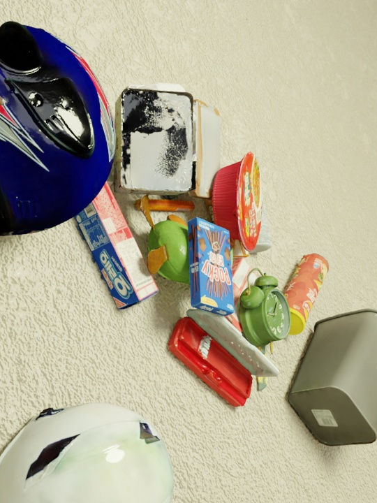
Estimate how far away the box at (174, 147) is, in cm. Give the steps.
Edges: (165, 82), (165, 195)
True size across the view ≈ 20.3 cm
Apparent size = 195 - 82 = 113 px
Focal length ≈ 640 px
Depth = focal length × true size / apparent size = 640 × 20.3 / 113 = 115.0 cm
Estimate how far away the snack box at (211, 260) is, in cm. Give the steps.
Edges: (207, 221), (213, 313)
True size across the view ≈ 15.7 cm
Apparent size = √((213 - 207)² + (313 - 221)²) = 92 px
Depth = focal length × true size / apparent size = 640 × 15.7 / 92 = 109.2 cm
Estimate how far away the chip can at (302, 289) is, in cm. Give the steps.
Edges: (321, 255), (289, 335)
True size across the view ≈ 18.8 cm
Apparent size = √((321 - 289)² + (335 - 255)²) = 86 px
Depth = focal length × true size / apparent size = 640 × 18.8 / 86 = 139.9 cm
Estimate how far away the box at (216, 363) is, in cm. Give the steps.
Edges: (176, 322), (251, 392)
True size across the view ≈ 18.2 cm
Apparent size = √((251 - 176)² + (392 - 322)²) = 103 px
Depth = focal length × true size / apparent size = 640 × 18.2 / 103 = 113.1 cm
